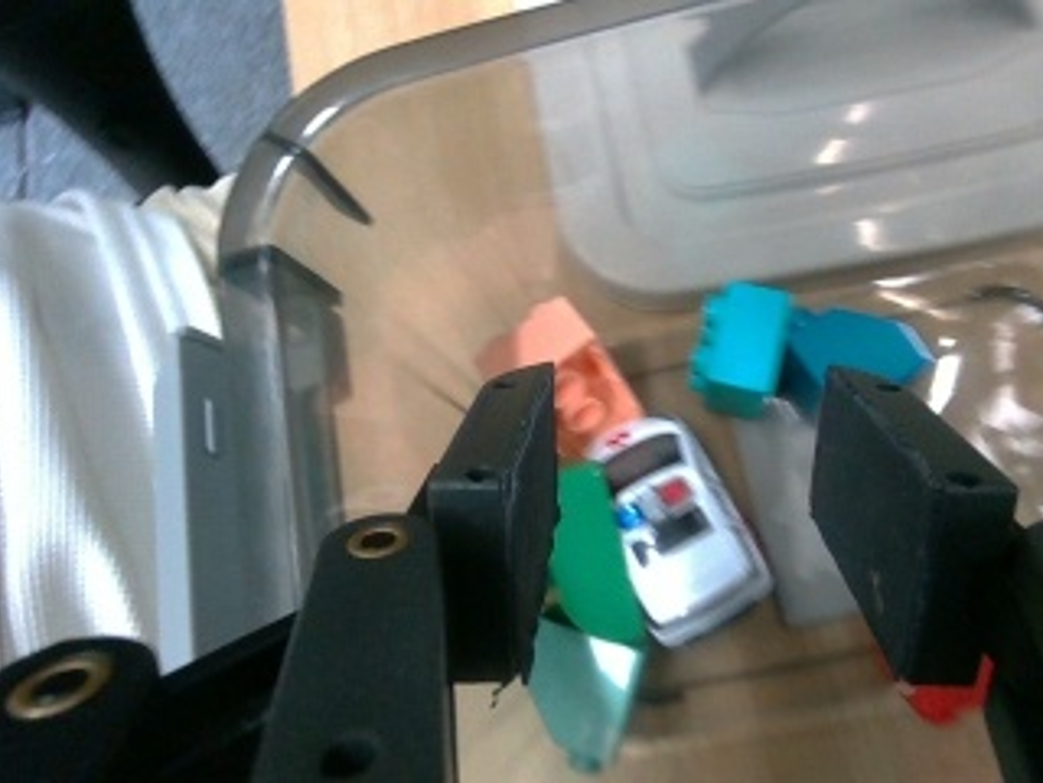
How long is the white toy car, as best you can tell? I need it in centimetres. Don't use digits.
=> six centimetres
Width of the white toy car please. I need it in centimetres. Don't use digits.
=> three centimetres
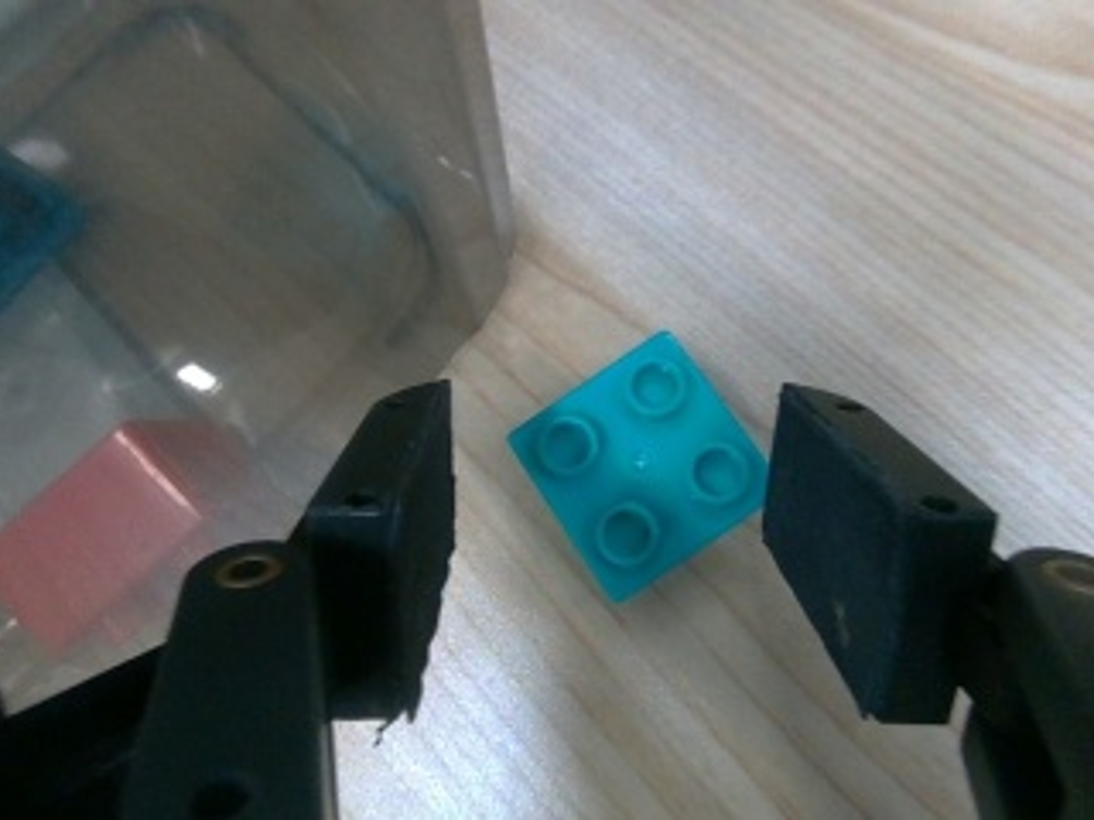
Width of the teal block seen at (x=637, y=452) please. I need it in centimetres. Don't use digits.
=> three centimetres
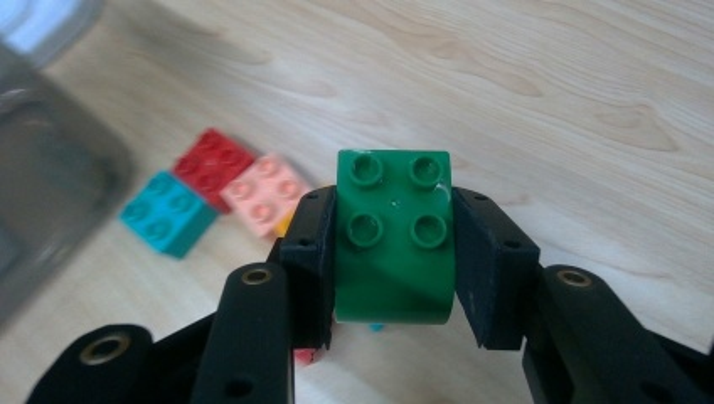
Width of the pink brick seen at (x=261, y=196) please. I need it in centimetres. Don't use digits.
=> three centimetres
